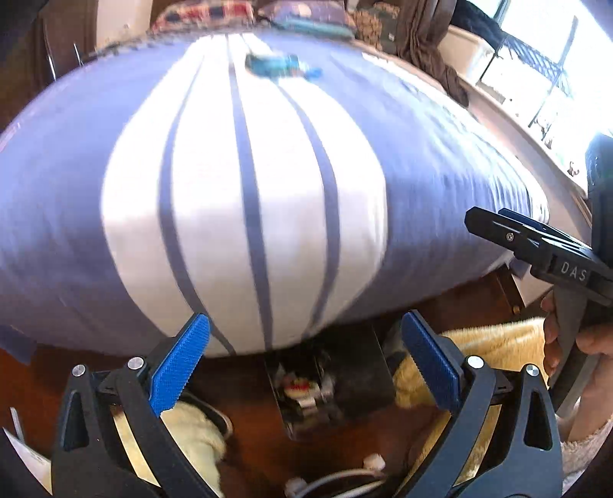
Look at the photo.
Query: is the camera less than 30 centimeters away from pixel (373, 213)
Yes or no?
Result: Yes.
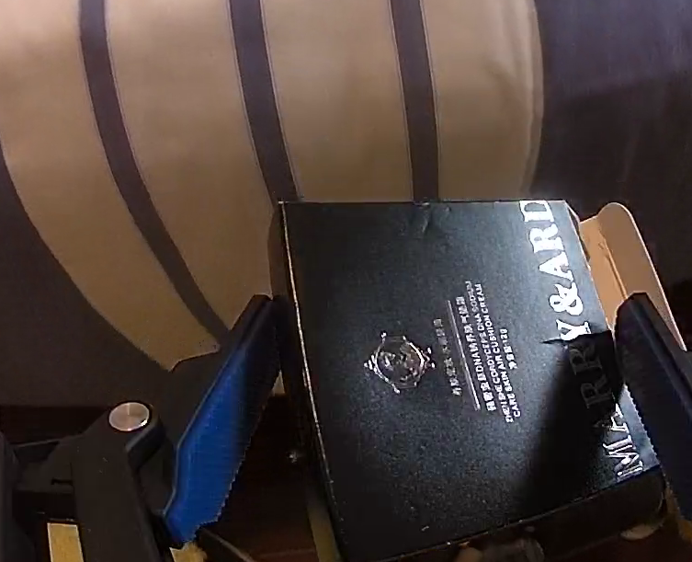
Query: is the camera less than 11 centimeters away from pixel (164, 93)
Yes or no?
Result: No.
